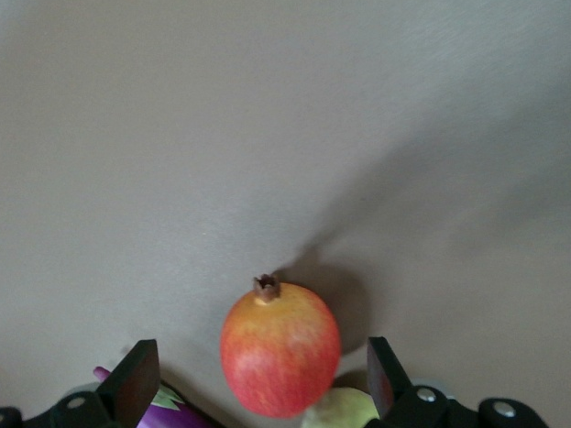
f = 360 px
nearest pick (the spot at pixel (237, 71), the red fruit at (281, 348)) - The red fruit at (281, 348).
depth to the spot at pixel (169, 409) - 29.0 centimetres.
camera-to-spot at pixel (466, 130) distance - 19.9 centimetres.
